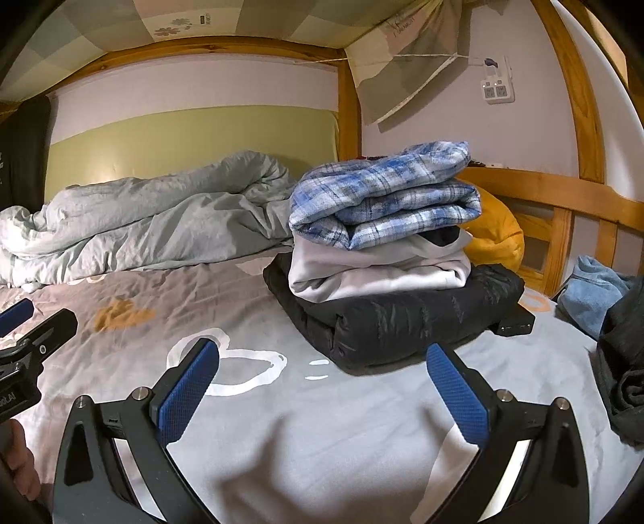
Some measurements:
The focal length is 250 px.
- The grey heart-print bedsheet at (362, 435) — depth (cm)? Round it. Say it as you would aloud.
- Fifteen centimetres
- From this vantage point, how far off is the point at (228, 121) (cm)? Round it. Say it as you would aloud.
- Eighty-five centimetres
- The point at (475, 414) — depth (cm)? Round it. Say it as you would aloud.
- Six centimetres
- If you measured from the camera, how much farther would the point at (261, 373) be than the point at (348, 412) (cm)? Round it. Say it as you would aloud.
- Five centimetres
